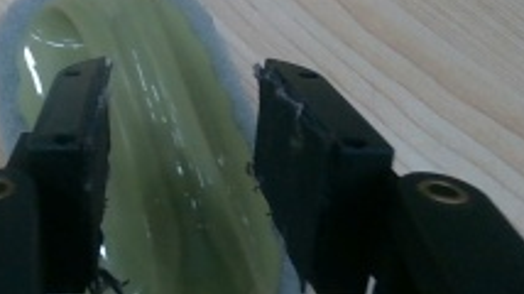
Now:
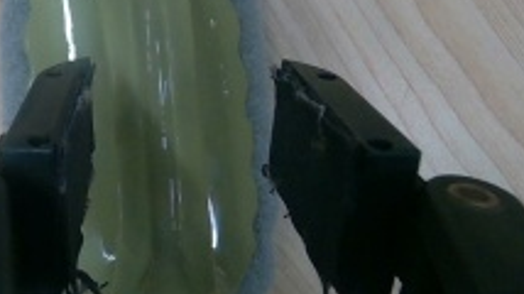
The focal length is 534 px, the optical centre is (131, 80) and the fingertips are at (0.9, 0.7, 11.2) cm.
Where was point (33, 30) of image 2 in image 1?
[25, 95]
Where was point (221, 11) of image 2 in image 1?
[191, 44]
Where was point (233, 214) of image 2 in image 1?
[250, 227]
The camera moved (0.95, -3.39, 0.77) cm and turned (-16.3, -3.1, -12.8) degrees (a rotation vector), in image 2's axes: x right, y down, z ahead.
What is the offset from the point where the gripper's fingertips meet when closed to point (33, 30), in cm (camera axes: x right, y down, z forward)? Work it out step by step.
In image 1: (25, 95)
Lens distortion: small
With the camera's turn undone = (25, 95) rotated by (16.3, 3.1, 12.8) degrees = (68, -80)
Disparity in y = -80 - 30 = -110 px
Pixels from centre = -80 - 80 = -160 px
Depth = (focal length * move down - pixels from centre * move ahead) / disparity = (534 * (-3.39) - (-160) * 0.77) / (-110) = (-1810.26 - (-123.2)) / (-110) = -1687.06 / (-110) = 15.3 cm
Right of the camera = (x - centre x) * depth / focal length = (33 - 131) * 15.3 / 534 = -2.8 cm
Down from the camera = (y - centre y) * depth / focal length = (30 - 80) * 15.3 / 534 = -1.4 cm
Offset = (right, down, depth) - fingertips = (-2.8, -1.4, 15.3) - (0.9, 0.7, 11.2) = (-3.7, -2.1, 4.1) cm
Would closing now pinch that exact spot? no
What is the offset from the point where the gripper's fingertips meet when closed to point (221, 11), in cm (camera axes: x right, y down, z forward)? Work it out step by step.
In image 1: (191, 44)
Lens distortion: small
With the camera's turn undone = (191, 44) rotated by (16.3, 3.1, 12.8) degrees = (250, -97)
Disparity in y = -97 - 11 = -108 px
Pixels from centre = -97 - 80 = -177 px
Depth = (focal length * move down - pixels from centre * move ahead) / disparity = (534 * (-3.39) - (-177) * 0.77) / (-108) = (-1810.26 - (-136.29)) / (-108) = -1673.97 / (-108) = 15.5 cm
Right of the camera = (x - centre x) * depth / focal length = (221 - 131) * 15.5 / 534 = 2.6 cm
Down from the camera = (y - centre y) * depth / focal length = (11 - 80) * 15.5 / 534 = -2.0 cm
Offset = (right, down, depth) - fingertips = (2.6, -2.0, 15.5) - (0.9, 0.7, 11.2) = (1.7, -2.7, 4.3) cm
Would closing now pinch that exact spot? no
